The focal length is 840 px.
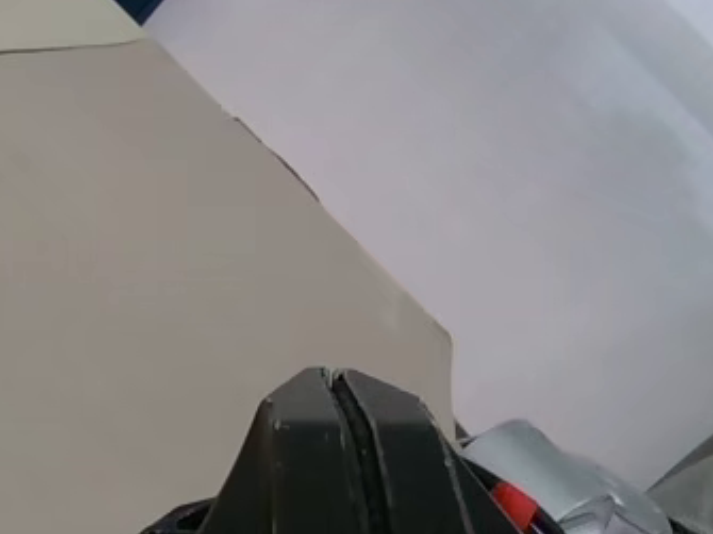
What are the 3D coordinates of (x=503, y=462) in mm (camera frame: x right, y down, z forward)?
(50, 67, 289)

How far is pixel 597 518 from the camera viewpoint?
0.288 m

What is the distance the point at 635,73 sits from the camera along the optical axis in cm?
94.1

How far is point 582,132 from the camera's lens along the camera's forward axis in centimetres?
95.5

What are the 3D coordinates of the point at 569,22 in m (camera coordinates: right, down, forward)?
(0.225, -0.261, 0.963)

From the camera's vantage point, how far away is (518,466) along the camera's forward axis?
0.947ft

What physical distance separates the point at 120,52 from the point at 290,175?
0.614 ft

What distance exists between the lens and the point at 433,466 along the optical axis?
72mm

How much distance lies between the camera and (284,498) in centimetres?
6.7

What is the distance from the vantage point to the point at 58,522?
242 mm

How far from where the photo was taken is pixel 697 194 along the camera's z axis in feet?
3.024

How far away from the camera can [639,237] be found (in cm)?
93.6

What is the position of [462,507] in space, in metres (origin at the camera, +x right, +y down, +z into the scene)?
(0.009, 0.020, 0.068)

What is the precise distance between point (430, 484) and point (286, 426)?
1.4cm

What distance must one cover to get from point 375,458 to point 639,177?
920 mm
